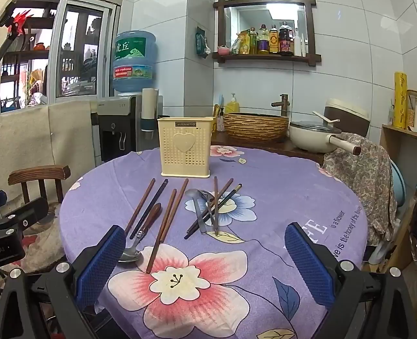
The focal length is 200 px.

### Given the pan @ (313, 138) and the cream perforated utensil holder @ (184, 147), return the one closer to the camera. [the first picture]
Looking at the pan @ (313, 138) and the cream perforated utensil holder @ (184, 147), what sits nearer the lens is the cream perforated utensil holder.

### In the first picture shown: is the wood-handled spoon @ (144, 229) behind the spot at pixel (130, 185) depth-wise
no

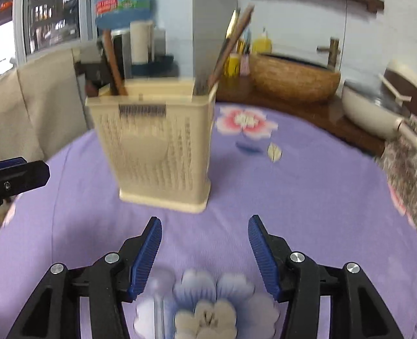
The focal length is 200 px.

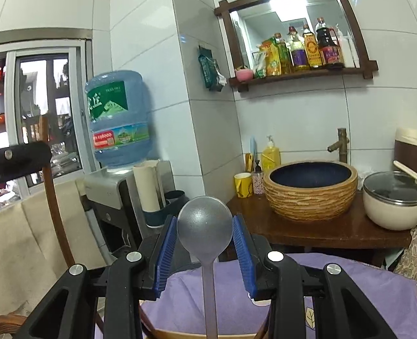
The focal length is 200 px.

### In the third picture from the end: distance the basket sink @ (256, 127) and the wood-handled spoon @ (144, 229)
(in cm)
The distance of the basket sink @ (256, 127) from the wood-handled spoon @ (144, 229) is about 81.2 cm.

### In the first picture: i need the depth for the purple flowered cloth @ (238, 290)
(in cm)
The purple flowered cloth @ (238, 290) lies at roughly 19.0 cm from the camera.

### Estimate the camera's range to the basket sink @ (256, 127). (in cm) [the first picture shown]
Seen from the camera, the basket sink @ (256, 127) lies at a depth of 96.4 cm.

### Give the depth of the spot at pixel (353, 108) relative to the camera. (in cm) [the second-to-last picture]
The camera depth at the spot at pixel (353, 108) is 48.9 cm.

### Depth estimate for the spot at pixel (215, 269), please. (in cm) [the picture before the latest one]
From where the picture was taken, the spot at pixel (215, 269) is about 20.0 cm away.

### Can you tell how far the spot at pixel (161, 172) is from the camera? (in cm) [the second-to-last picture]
The spot at pixel (161, 172) has a depth from the camera of 23.1 cm.

